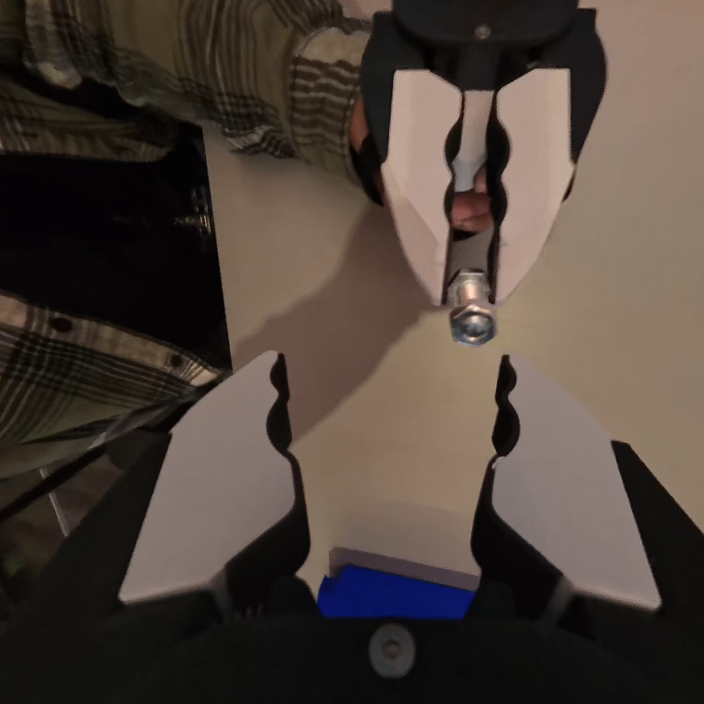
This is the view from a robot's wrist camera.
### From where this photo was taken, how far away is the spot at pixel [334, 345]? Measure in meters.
approximately 0.397 m

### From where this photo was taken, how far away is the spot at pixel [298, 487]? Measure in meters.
approximately 0.077 m

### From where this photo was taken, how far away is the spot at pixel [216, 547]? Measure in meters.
approximately 0.066 m

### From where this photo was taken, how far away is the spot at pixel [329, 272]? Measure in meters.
approximately 0.372 m

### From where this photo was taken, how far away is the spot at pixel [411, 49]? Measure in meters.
approximately 0.162 m

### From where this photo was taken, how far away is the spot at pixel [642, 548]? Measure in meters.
approximately 0.058 m

